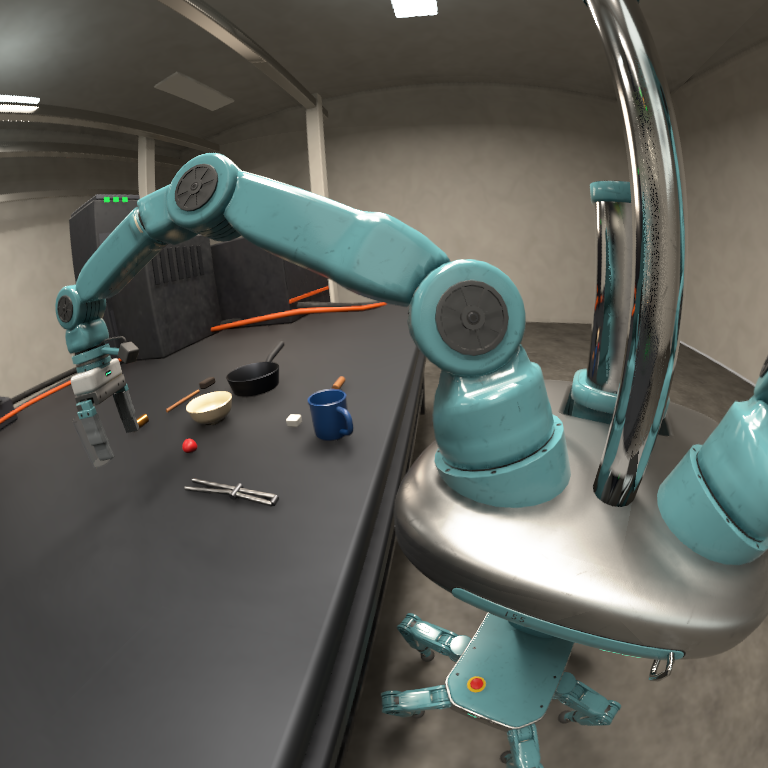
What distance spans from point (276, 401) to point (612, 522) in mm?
757

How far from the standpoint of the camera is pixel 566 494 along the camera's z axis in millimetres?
291

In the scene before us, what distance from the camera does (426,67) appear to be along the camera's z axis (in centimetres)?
330.3

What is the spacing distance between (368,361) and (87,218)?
177.4 cm

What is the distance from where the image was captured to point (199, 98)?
2.35 m

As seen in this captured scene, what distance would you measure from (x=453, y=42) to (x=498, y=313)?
5090 millimetres

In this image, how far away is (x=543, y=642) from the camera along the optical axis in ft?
2.03

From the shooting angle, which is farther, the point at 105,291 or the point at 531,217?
the point at 531,217

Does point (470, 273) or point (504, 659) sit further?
point (504, 659)

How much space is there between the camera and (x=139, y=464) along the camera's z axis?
551 mm

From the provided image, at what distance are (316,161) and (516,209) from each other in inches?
125.13

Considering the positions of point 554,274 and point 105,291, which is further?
point 554,274

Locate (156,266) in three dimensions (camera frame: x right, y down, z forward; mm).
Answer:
(-1112, -574, 1266)

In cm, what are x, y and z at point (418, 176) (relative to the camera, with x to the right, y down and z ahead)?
(55.9, -336.0, 457.1)

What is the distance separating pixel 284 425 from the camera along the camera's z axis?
2.255 ft

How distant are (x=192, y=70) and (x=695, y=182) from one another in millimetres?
7299

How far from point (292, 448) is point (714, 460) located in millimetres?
635

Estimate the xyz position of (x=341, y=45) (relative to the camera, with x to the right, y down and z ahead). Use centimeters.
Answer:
(-55.5, -441.9, 262.3)

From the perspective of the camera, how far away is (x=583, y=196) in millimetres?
4142

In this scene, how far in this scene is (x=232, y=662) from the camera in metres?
0.22

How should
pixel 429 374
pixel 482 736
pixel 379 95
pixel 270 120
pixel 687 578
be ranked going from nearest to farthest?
pixel 687 578, pixel 482 736, pixel 429 374, pixel 379 95, pixel 270 120

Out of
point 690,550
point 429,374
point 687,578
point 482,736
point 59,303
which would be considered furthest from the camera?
point 429,374

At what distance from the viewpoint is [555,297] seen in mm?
4927
